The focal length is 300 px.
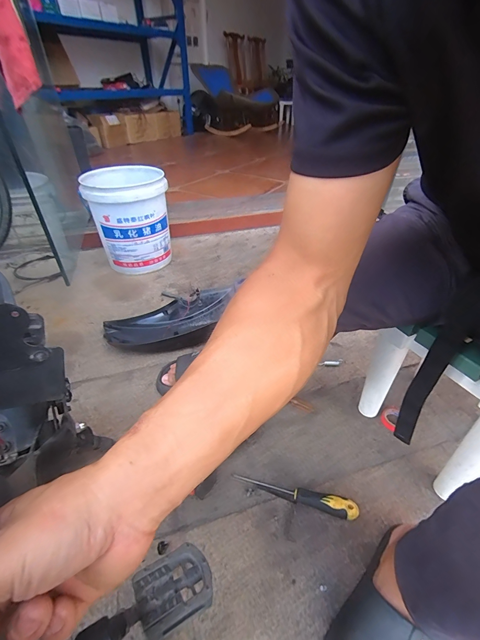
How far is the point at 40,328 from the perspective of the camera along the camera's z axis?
322 mm

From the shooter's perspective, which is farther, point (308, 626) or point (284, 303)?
point (308, 626)

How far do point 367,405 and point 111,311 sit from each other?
0.793 metres

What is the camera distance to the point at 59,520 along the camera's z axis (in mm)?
158

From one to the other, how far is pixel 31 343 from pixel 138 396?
0.450 metres

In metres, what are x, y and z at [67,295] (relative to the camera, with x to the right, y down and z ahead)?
(-0.605, -0.087, 1.059)

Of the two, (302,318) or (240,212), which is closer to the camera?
(302,318)

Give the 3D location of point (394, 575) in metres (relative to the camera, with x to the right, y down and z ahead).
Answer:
(0.204, 0.339, 0.400)

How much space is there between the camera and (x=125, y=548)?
0.174 meters

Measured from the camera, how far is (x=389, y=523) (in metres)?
0.527

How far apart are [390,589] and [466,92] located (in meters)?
0.535

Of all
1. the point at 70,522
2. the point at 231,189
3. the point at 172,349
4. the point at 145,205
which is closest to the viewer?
the point at 70,522

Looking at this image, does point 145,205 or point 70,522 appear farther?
point 145,205

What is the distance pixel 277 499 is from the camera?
1.822ft

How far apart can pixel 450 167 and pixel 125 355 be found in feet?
2.634

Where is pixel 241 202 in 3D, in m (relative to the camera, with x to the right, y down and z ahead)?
(0.007, -0.600, 1.539)

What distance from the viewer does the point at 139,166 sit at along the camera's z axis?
3.861 feet

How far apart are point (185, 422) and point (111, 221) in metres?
1.003

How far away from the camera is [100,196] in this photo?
962 mm

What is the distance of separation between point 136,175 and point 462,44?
122.4 centimetres

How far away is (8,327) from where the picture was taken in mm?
302

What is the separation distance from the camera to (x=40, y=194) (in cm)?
100.5

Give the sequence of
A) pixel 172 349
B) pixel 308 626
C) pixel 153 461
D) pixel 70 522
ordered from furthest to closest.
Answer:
pixel 172 349 > pixel 308 626 > pixel 153 461 > pixel 70 522
